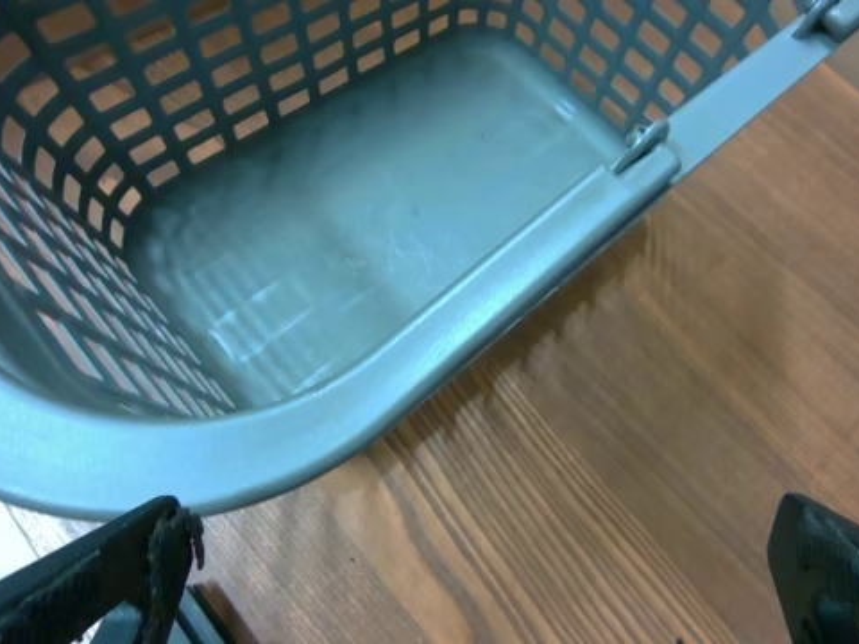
Prompt: Work out how far left or right the basket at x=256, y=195 is from the claw. Answer in m. Leave out the unit. Use signs: + is right.
Response: -0.166

Prompt: Robot, how far forward along the gripper's pointing direction is the basket from your fingertips, in m? Leave out the unit.
Response: 0.349

